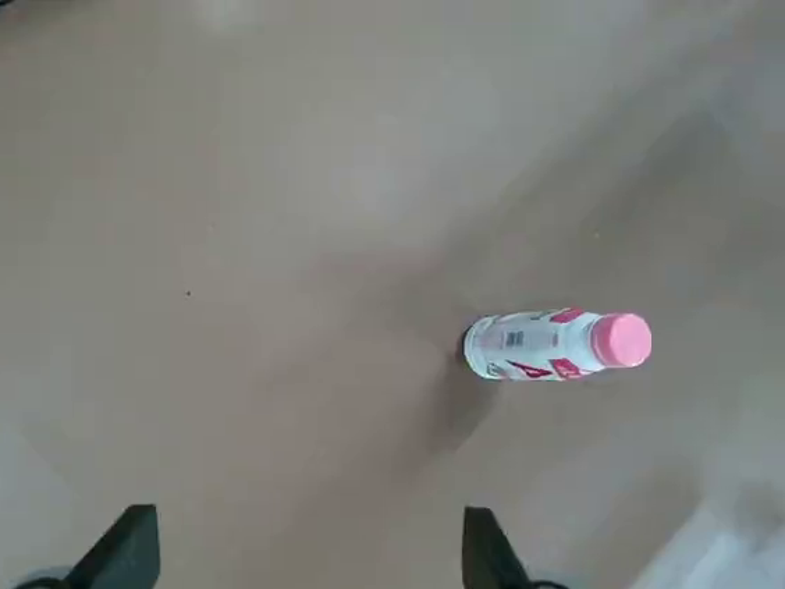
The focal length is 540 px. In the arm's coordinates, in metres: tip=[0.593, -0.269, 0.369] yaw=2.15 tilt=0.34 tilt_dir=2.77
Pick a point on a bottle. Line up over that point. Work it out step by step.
Bottle: at (564, 344)
Spot straight below the gripper: (233, 420)
Error right in the image ≈ 0.250 m
Error up in the image ≈ 0.067 m
Image right, in the arm's axes = (cos(yaw), sin(yaw)) = (cos(2.15), sin(2.15)) = (-0.547, 0.837)
Image up, in the arm's axes = (-sin(yaw), cos(yaw)) = (-0.837, -0.547)
Move = error right · image right + error up · image up = 0.250 · (-0.547, 0.837) + 0.067 · (-0.837, -0.547) = (-0.193, 0.173) m
New position = tip + move = (0.593, -0.269) + (-0.193, 0.173) = (0.400, -0.096) m
Distance to move = √((-0.193)² + 0.173²) = 0.259 m
Lined up before the move (within 0.02 m)? 0.259 ≥ 0.02, so no
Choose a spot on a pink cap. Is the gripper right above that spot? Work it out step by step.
Pink cap: at (622, 334)
Spot straight below the gripper: (233, 420)
Error right in the image ≈ 0.268 m
Error up in the image ≈ 0.071 m
Image right, in the arm's axes = (cos(yaw), sin(yaw)) = (cos(2.15), sin(2.15)) = (-0.547, 0.837)
Image up, in the arm's axes = (-sin(yaw), cos(yaw)) = (-0.837, -0.547)
Move = error right · image right + error up · image up = 0.268 · (-0.547, 0.837) + 0.071 · (-0.837, -0.547) = (-0.206, 0.185) m
New position = tip + move = (0.593, -0.269) + (-0.206, 0.185) = (0.387, -0.084) m
Distance to move = √((-0.206)² + 0.185²) = 0.277 m
Lined up (within 0.02 m)? 0.277 ≥ 0.02, so no
